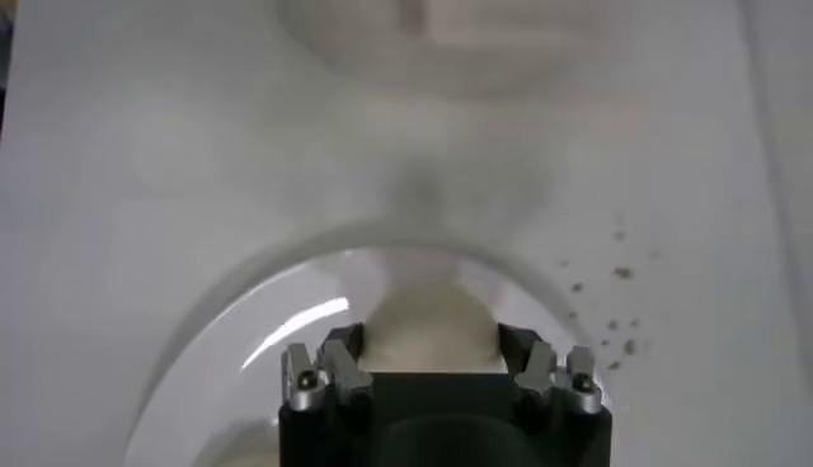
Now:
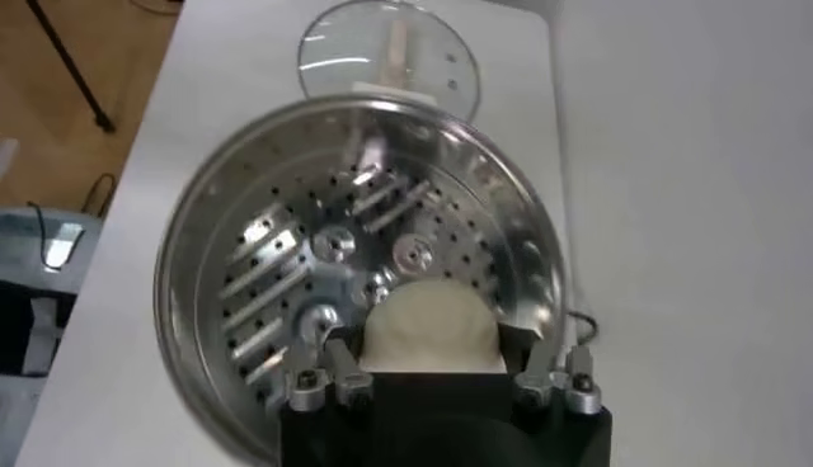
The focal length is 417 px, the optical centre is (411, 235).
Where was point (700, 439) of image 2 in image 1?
out of view
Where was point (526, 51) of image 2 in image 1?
out of view
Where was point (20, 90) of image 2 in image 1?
out of view
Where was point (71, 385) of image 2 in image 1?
[50, 37]
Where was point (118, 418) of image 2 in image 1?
[127, 77]
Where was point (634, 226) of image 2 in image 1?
out of view
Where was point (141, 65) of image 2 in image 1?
out of view
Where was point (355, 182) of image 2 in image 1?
out of view
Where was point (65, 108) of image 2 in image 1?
out of view
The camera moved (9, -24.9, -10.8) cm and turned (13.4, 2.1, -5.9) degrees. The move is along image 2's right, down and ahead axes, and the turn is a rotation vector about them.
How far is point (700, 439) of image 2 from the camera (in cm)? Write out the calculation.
Same point in image 1: out of view, so can't triangulate
Depth by eye ≈ 50.3 cm
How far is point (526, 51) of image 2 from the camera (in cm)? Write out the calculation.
Same point in image 1: out of view, so can't triangulate
Depth by eye ≈ 73.3 cm
